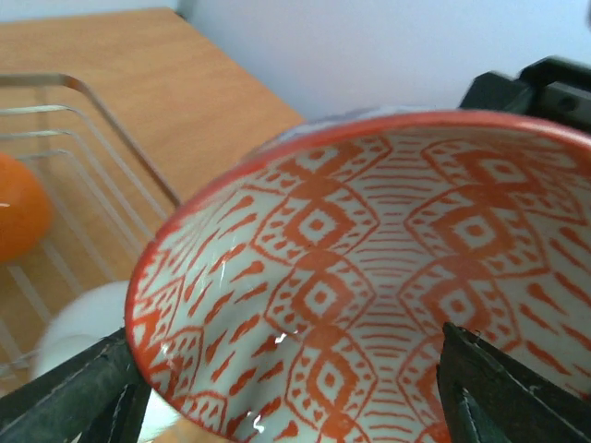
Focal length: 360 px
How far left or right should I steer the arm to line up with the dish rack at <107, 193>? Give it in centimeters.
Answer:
22.4cm to the left
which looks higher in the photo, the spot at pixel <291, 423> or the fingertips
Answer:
the fingertips
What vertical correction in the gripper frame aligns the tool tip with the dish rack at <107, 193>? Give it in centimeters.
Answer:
8.6cm down
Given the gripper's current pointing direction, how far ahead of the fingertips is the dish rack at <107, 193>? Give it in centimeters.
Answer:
roughly 31.9cm
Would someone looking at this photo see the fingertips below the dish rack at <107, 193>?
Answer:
yes
